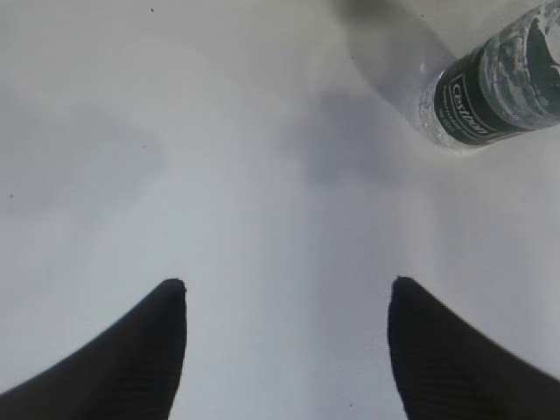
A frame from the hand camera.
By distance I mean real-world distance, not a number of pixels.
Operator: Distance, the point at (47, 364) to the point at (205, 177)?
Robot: Around 0.150m.
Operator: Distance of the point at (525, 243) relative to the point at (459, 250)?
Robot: Close to 0.049m.
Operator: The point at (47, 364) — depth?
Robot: Roughly 0.267m from the viewpoint.
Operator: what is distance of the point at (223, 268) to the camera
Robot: Somewhere near 0.282m.
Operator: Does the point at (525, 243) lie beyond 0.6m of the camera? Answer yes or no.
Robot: No
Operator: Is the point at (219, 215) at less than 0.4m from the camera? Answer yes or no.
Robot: Yes
